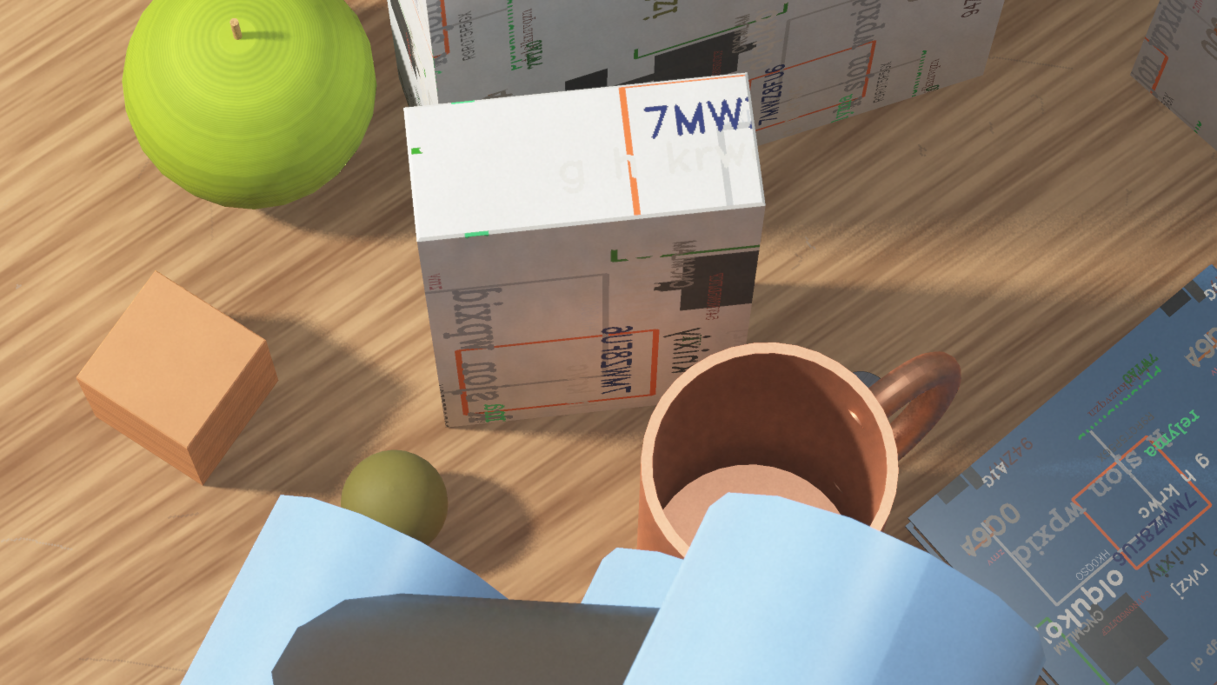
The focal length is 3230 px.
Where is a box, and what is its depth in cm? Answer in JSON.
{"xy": [584, 242], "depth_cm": 84.6}
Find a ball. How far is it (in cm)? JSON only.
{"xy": [398, 494], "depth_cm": 95.0}
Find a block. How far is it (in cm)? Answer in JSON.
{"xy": [178, 377], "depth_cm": 95.2}
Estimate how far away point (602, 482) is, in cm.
98.4
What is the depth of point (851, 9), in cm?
93.8
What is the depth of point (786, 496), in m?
0.979
